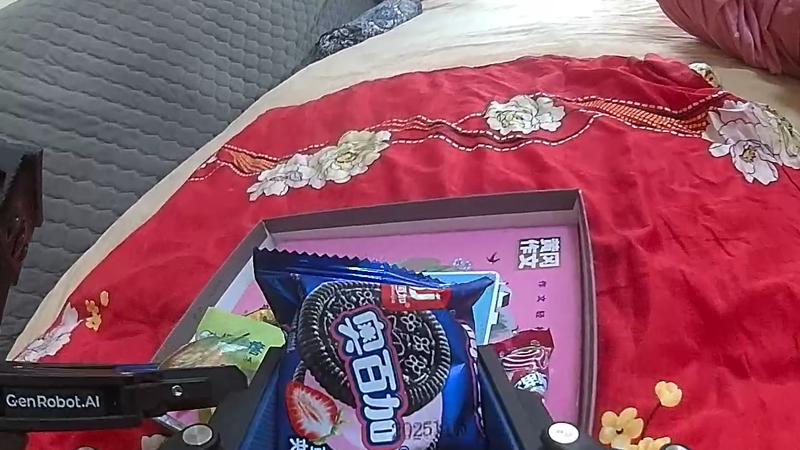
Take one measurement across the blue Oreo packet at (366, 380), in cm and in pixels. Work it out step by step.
Real span ≈ 5.0 cm
Opposite edges: (278, 383), (477, 377)
Apparent span = √((477 − 278)² + (383 − 377)²) = 199 px
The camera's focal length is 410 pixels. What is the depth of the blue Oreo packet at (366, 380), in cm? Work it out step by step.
Distance from the camera = focal length × real span ÷ apparent span = 410 × 5.0 ÷ 199 = 10.3 cm
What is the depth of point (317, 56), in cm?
121.6
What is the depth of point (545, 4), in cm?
87.5
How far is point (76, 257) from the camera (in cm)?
60.6
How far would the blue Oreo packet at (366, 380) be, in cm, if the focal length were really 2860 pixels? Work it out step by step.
Distance from the camera = focal length × real span ÷ apparent span = 2860 × 5.0 ÷ 199 = 71.9 cm
